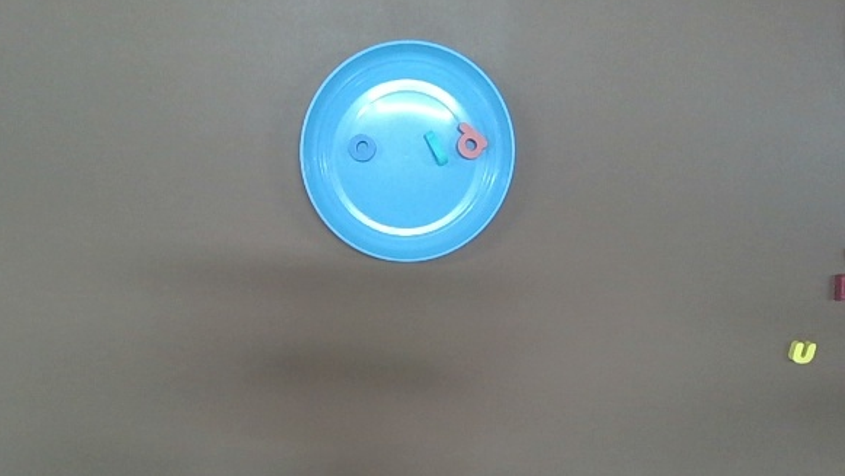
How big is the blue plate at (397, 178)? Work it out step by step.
Real size ≈ 19.7 cm
Edge pixels: (407, 41), (407, 261)
Size in the image = 261 - 41 = 220 px
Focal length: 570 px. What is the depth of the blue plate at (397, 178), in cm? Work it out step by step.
Distance from the camera = focal length × real size / size in the image = 570 × 19.7 / 220 = 51.0 cm
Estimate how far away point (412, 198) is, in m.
0.544
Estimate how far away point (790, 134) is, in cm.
54.9
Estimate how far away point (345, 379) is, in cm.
59.8
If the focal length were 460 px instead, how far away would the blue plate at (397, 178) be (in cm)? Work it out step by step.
Distance from the camera = focal length × real size / size in the image = 460 × 19.7 / 220 = 41.2 cm
